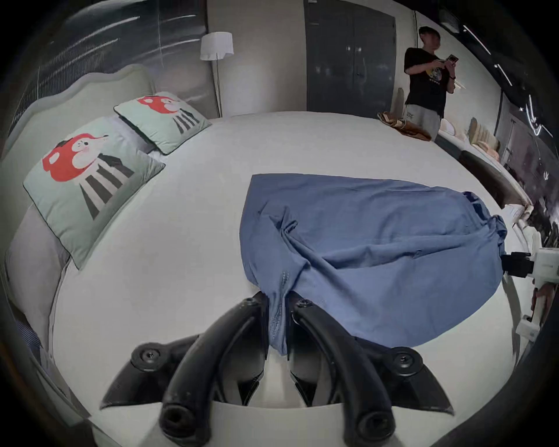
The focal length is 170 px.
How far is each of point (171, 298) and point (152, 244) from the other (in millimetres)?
120

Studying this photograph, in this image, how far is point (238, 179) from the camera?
0.35 meters

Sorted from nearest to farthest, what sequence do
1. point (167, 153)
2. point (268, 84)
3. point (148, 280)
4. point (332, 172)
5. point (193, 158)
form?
point (148, 280)
point (332, 172)
point (193, 158)
point (167, 153)
point (268, 84)

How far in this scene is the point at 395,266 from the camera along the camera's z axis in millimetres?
179

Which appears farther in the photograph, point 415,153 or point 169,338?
point 415,153

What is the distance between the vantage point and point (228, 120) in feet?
2.83

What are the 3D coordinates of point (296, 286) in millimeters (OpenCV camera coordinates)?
(18, 68, 170)

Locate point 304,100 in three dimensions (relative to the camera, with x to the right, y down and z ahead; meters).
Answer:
(0.371, -1.849, 2.037)

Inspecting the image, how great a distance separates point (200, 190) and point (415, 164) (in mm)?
640

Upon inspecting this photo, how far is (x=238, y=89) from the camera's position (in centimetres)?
188.1

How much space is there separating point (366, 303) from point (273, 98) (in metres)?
2.70

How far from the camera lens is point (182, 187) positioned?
35.0 cm

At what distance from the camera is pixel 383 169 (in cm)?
36.5

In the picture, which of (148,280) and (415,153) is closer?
(148,280)

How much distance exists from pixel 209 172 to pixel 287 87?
2407 millimetres

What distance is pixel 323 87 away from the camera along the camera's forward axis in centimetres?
187.9

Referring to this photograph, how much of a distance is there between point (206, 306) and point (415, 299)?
0.836 feet

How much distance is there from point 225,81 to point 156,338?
284.8 cm

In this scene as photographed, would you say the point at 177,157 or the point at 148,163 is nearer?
the point at 148,163

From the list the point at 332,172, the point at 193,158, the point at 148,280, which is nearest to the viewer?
the point at 148,280

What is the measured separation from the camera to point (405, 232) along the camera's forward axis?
22.0 cm

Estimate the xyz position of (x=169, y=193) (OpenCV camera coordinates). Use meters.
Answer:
(-0.265, -0.071, 0.337)

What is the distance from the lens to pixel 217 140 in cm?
56.9
